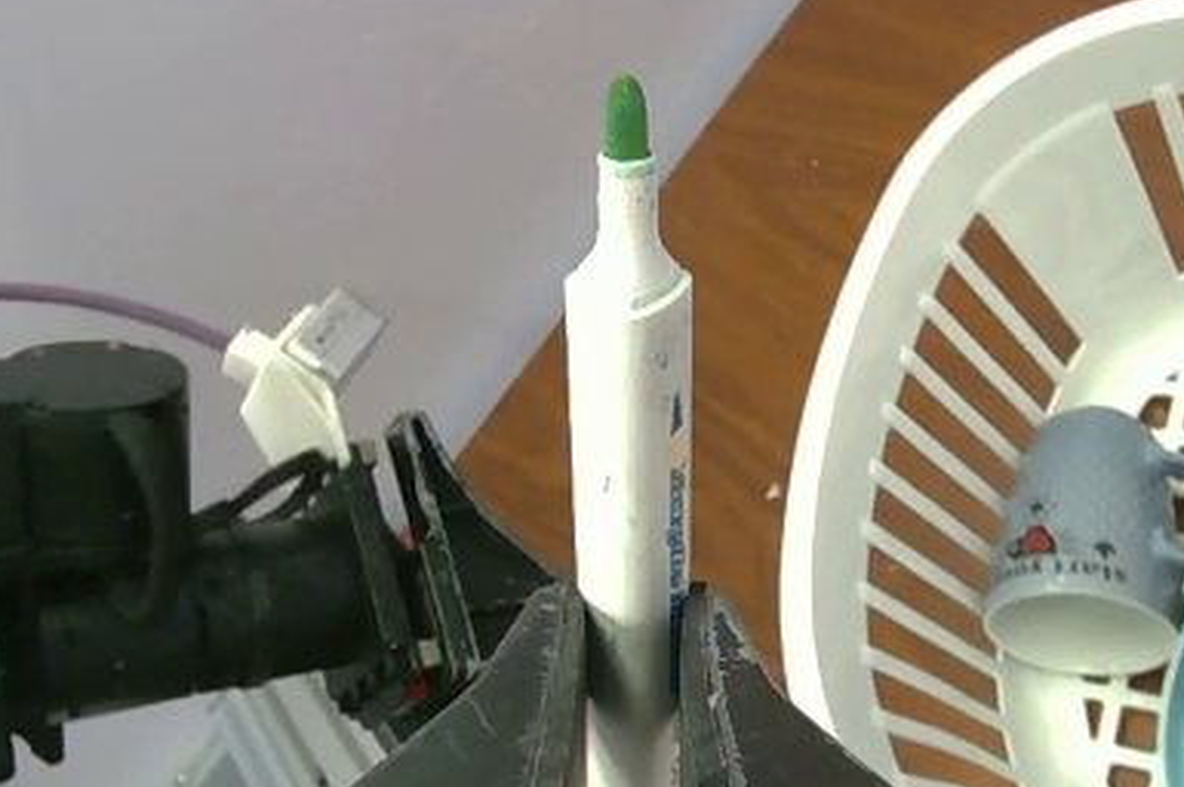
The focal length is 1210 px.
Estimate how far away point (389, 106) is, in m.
0.677
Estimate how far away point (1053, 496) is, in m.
0.441
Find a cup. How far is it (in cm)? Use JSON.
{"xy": [1090, 573], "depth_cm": 41.6}
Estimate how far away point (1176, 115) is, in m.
0.413
